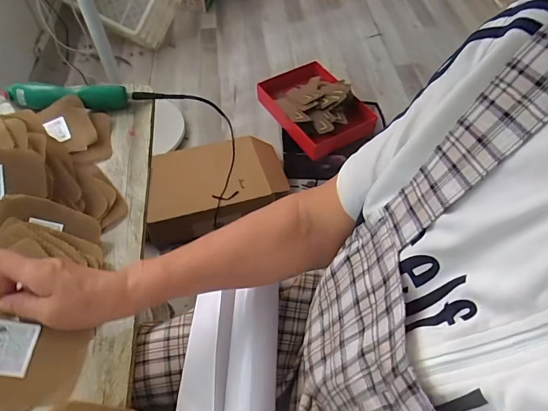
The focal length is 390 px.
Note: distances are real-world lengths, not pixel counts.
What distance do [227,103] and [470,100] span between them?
132.5cm

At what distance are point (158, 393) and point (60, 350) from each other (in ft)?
0.449

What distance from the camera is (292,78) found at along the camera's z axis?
4.375ft

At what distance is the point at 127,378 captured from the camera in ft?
1.466

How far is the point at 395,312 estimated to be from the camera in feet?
0.846

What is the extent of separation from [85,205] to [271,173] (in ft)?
2.450

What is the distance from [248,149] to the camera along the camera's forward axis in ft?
4.131

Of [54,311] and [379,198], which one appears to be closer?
[379,198]

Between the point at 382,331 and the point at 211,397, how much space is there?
0.244m

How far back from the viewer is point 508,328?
213 millimetres

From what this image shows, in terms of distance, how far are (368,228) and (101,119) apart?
0.543 metres

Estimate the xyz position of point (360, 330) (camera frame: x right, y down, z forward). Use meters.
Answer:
(0.064, 0.092, 0.289)

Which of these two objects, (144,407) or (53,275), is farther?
(144,407)

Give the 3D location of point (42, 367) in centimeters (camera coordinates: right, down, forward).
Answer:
(-21.7, 15.2, 36.8)

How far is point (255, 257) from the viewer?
412 mm

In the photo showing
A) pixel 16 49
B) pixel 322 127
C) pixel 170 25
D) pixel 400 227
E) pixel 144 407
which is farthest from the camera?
pixel 170 25

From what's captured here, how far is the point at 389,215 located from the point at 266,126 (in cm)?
124.9

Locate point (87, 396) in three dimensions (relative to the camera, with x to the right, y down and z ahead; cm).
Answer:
(-20.7, 21.2, 43.5)

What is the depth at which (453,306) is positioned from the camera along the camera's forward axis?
0.237m

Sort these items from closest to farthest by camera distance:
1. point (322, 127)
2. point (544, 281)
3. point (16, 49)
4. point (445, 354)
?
1. point (544, 281)
2. point (445, 354)
3. point (322, 127)
4. point (16, 49)

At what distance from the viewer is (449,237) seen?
24.7cm

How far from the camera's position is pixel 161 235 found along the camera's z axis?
1.110m

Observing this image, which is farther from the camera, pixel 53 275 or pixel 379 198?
pixel 53 275
